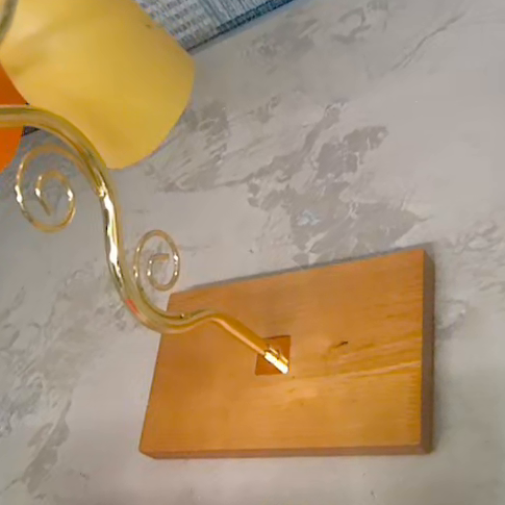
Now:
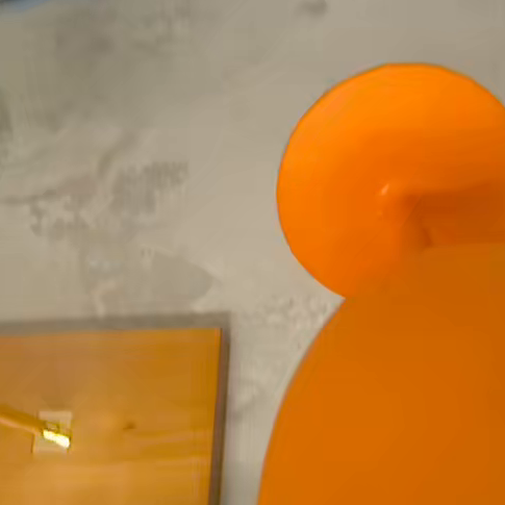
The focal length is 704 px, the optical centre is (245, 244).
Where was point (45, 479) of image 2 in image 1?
[268, 395]
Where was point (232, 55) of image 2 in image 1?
[423, 29]
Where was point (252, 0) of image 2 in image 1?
out of view
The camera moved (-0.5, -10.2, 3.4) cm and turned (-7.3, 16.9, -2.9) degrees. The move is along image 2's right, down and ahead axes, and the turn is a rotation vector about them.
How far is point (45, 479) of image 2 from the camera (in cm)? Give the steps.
In image 1: (268, 395)
Lens distortion: small, but non-square pixels can throw off triangulation
Estimated depth ≈ 42.5 cm
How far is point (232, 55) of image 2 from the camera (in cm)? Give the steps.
In image 1: (423, 29)
Lens distortion: small, but non-square pixels can throw off triangulation
Estimated depth ≈ 53.6 cm
